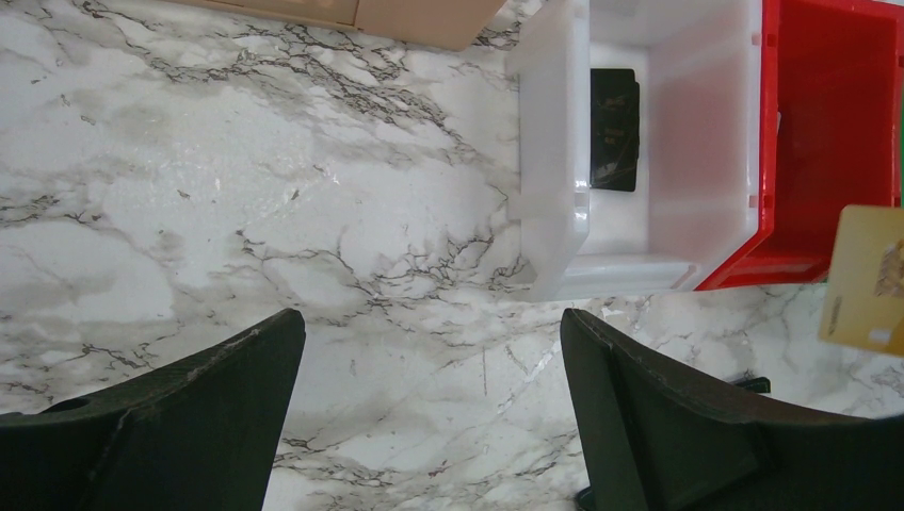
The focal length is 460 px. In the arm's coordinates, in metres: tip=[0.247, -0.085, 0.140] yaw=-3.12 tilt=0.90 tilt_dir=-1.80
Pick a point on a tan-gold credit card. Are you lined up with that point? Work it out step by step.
Tan-gold credit card: at (861, 325)
Going straight down, the gripper lands at: (376, 292)
Offset right in the picture ≈ 0.262 m
Offset up in the picture ≈ -0.020 m
Picture right, in the arm's axes = (cos(yaw), sin(yaw)) = (cos(-3.12), sin(-3.12)) = (-1.000, -0.022)
Picture up, in the arm's axes = (-sin(yaw), cos(yaw)) = (0.022, -1.000)
Move = offset right × picture right + offset up × picture up = 0.262 × (-1.000, -0.022) + (-0.020) × (0.022, -1.000) = (-0.262, 0.014) m
Goal = tip + move = (0.247, -0.085) + (-0.262, 0.014) = (-0.015, -0.071) m
Distance to move = √((-0.262)² + 0.014²) = 0.262 m
Lined up (within 0.02 m)? 0.262 ≥ 0.02, so no
